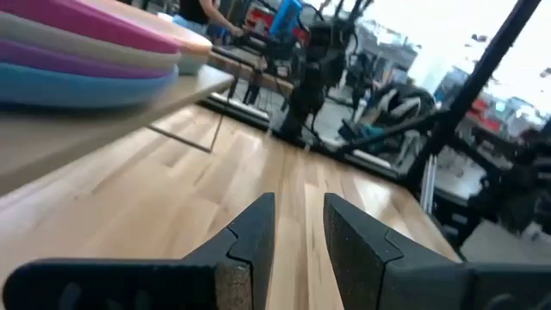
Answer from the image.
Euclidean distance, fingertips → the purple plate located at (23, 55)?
139 mm

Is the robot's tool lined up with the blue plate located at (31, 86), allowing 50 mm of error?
no

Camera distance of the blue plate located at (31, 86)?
132 mm

